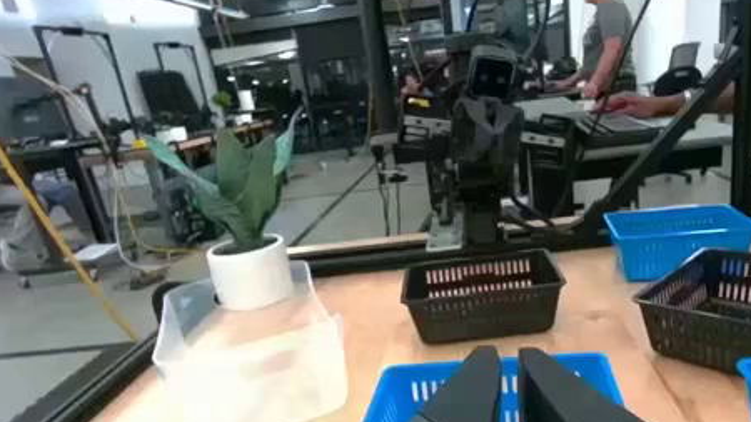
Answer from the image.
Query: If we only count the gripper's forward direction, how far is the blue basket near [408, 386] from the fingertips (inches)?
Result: 9.3 inches more.
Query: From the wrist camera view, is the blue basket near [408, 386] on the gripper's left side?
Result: yes
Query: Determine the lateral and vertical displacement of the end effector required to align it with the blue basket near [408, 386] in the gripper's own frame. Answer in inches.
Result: It's 1.7 inches left and 5.6 inches down.
